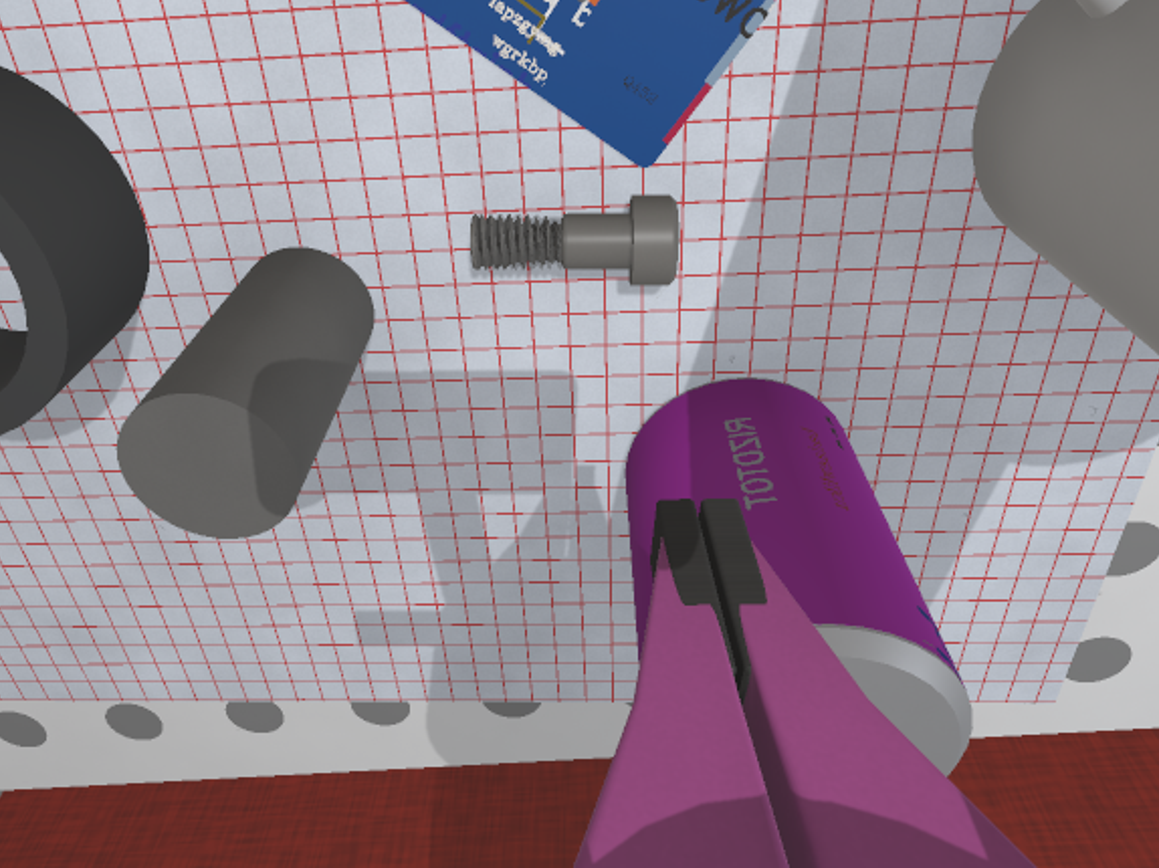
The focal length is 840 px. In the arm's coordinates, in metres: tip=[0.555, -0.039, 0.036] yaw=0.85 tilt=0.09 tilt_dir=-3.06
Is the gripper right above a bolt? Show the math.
Bolt: at (586, 241)
Where the gripper would land: (644, 244)
Gap right in the image ≈ -0.014 m
Gap up in the image ≈ -0.002 m
Image right, in the arm's axes = (cos(yaw), sin(yaw)) = (cos(0.85), sin(0.85)) = (0.660, 0.751)
Image up, in the arm's axes = (-sin(yaw), cos(yaw)) = (-0.751, 0.660)
Move = gap right × image right + gap up × image up = -0.014 × (0.660, 0.751) + (-0.002) × (-0.751, 0.660) = (-0.008, -0.012) m
Goal = tip + move = (0.555, -0.039) + (-0.008, -0.012) = (0.547, -0.051) m
Distance to move = √((-0.008)² + (-0.012)²) = 0.014 m
Lined up (within 0.02 m)? 0.014 < 0.02, so yes
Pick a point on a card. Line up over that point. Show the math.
Card: at (586, 5)
Where the gripper would land: (644, 244)
Gap right in the image ≈ -0.016 m
Gap up in the image ≈ 0.055 m
Image right, in the arm's axes = (cos(yaw), sin(yaw)) = (cos(0.85), sin(0.85)) = (0.660, 0.751)
Image up, in the arm's axes = (-sin(yaw), cos(yaw)) = (-0.751, 0.660)
Move = gap right × image right + gap up × image up = -0.016 × (0.660, 0.751) + 0.055 × (-0.751, 0.660) = (-0.052, 0.024) m
Goal = tip + move = (0.555, -0.039) + (-0.052, 0.024) = (0.503, -0.015) m
Distance to move = √((-0.052)² + 0.024²) = 0.057 m
Lined up before the move (within 0.02 m)? 0.057 ≥ 0.02, so no
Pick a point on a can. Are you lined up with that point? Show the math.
Can: at (804, 541)
Where the gripper would land: (644, 244)
Gap right in the image ≈ 0.038 m
Gap up in the image ≈ -0.051 m
Image right, in the arm's axes = (cos(yaw), sin(yaw)) = (cos(0.85), sin(0.85)) = (0.660, 0.751)
Image up, in the arm's axes = (-sin(yaw), cos(yaw)) = (-0.751, 0.660)
Move = gap right × image right + gap up × image up = 0.038 × (0.660, 0.751) + (-0.051) × (-0.751, 0.660) = (0.063, -0.005) m
Goal = tip + move = (0.555, -0.039) + (0.063, -0.005) = (0.618, -0.044) m
Distance to move = √(0.063² + (-0.005)²) = 0.063 m
Lined up (within 0.02 m)? 0.063 ≥ 0.02, so no
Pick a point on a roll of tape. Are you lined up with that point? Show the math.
Roll of tape: at (39, 227)
Where the gripper would land: (644, 244)
Gap right in the image ≈ -0.149 m
Gap up in the image ≈ 0.009 m
Image right, in the arm's axes = (cos(yaw), sin(yaw)) = (cos(0.85), sin(0.85)) = (0.660, 0.751)
Image up, in the arm's axes = (-sin(yaw), cos(yaw)) = (-0.751, 0.660)
Move = gap right × image right + gap up × image up = -0.149 × (0.660, 0.751) + 0.009 × (-0.751, 0.660) = (-0.105, -0.106) m
Goal = tip + move = (0.555, -0.039) + (-0.105, -0.106) = (0.450, -0.145) m
Distance to move = √((-0.105)² + (-0.106)²) = 0.149 m
Lined up (within 0.02 m)? 0.149 ≥ 0.02, so no
